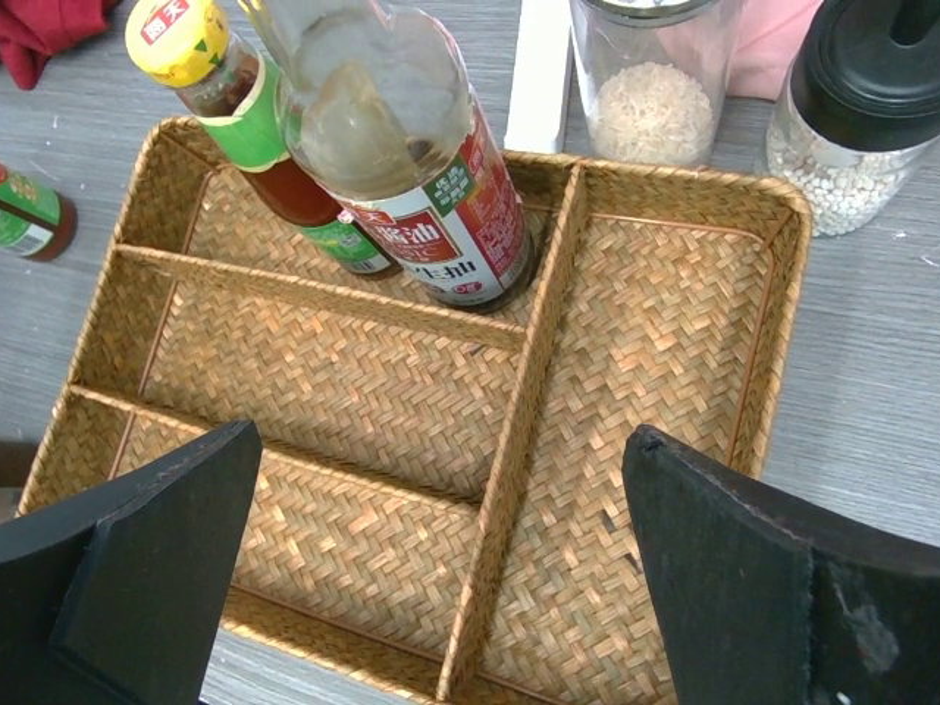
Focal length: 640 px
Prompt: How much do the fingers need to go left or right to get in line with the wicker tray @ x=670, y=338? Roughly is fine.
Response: Looks like 5in to the right.

